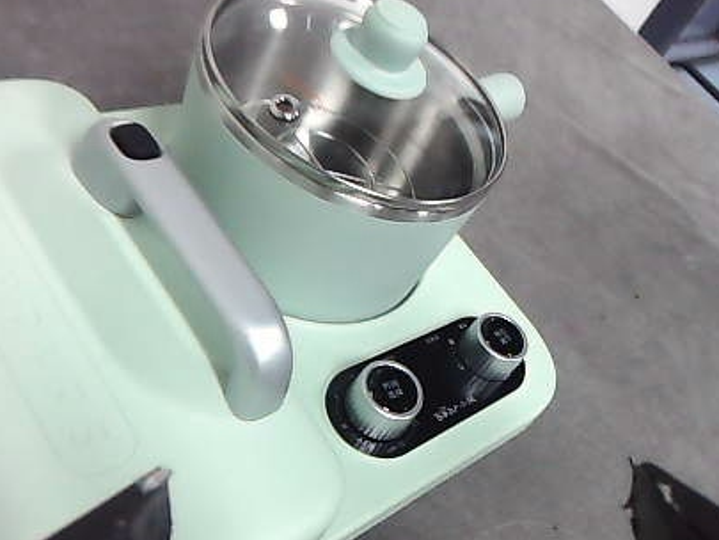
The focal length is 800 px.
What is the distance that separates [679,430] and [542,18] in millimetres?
520

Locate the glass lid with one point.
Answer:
(355, 93)

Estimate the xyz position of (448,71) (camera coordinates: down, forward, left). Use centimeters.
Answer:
(-10.4, 42.7, -4.7)

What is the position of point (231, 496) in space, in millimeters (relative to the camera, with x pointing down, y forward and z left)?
(82, 293, 46)

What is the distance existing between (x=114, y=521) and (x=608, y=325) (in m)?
0.534

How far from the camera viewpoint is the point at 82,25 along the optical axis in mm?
569

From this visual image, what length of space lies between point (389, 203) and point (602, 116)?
520 millimetres

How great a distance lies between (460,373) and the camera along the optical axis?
42.0 cm

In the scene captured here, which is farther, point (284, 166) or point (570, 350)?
point (570, 350)

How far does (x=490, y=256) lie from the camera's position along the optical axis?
589 mm

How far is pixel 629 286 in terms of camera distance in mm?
632

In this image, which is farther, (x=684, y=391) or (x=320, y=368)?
(x=684, y=391)

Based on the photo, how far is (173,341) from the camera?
0.326m

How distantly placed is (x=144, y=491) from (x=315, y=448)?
0.212m

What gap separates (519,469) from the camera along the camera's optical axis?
47.1 centimetres

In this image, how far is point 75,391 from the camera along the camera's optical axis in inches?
11.71

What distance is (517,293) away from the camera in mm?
574
